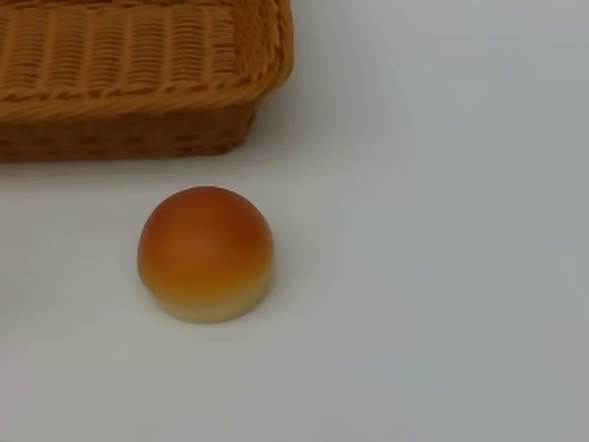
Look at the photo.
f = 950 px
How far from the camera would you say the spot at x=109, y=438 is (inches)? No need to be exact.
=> About 17in.
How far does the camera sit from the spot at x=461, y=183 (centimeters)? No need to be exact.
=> About 53cm.
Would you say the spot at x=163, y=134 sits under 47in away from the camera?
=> Yes.
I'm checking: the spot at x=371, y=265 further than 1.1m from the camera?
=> No.
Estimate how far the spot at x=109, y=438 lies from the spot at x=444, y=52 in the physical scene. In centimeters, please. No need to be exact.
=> About 33cm.
